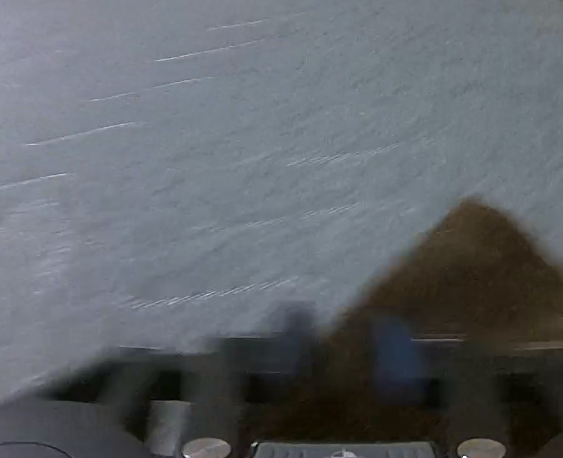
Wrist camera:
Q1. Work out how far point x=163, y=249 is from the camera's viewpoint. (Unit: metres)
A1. 0.185 metres.

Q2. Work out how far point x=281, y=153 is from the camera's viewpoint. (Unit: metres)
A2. 0.210 metres.

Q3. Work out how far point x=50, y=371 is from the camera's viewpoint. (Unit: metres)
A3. 0.156 metres.

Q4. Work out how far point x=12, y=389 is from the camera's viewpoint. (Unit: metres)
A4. 0.153 metres.

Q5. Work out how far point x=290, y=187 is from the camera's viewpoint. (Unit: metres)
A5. 0.197 metres.

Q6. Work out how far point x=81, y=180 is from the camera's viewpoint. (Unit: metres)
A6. 0.217 metres.

